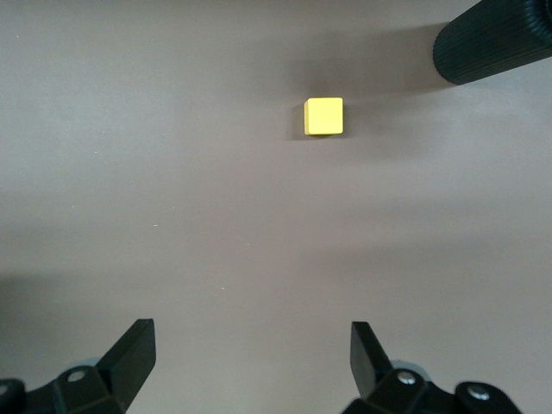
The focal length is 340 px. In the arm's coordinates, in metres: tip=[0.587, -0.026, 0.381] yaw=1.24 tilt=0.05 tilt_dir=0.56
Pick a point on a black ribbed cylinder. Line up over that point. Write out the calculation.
Black ribbed cylinder: at (498, 36)
Where the gripper would land: (260, 210)
Gap right in the picture ≈ 0.273 m
Gap up in the picture ≈ 0.217 m
Picture right, in the arm's axes = (cos(yaw), sin(yaw)) = (cos(1.24), sin(1.24)) = (0.325, 0.946)
Picture up, in the arm's axes = (-sin(yaw), cos(yaw)) = (-0.946, 0.325)
Move = gap right × picture right + gap up × picture up = 0.273 × (0.325, 0.946) + 0.217 × (-0.946, 0.325) = (-0.117, 0.329) m
New position = tip + move = (0.587, -0.026) + (-0.117, 0.329) = (0.470, 0.303) m
Distance to move = √((-0.117)² + 0.329²) = 0.349 m
Lined up before moving (within 0.02 m)? 0.349 ≥ 0.02, so no
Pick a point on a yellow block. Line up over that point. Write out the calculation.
Yellow block: at (323, 111)
Where the gripper would land: (260, 210)
Gap right in the picture ≈ 0.091 m
Gap up in the picture ≈ 0.148 m
Picture right, in the arm's axes = (cos(yaw), sin(yaw)) = (cos(1.24), sin(1.24)) = (0.325, 0.946)
Picture up, in the arm's axes = (-sin(yaw), cos(yaw)) = (-0.946, 0.325)
Move = gap right × picture right + gap up × picture up = 0.091 × (0.325, 0.946) + 0.148 × (-0.946, 0.325) = (-0.110, 0.134) m
New position = tip + move = (0.587, -0.026) + (-0.110, 0.134) = (0.477, 0.108) m
Distance to move = √((-0.110)² + 0.134²) = 0.173 m
Lined up before moving (within 0.02 m)? 0.173 ≥ 0.02, so no
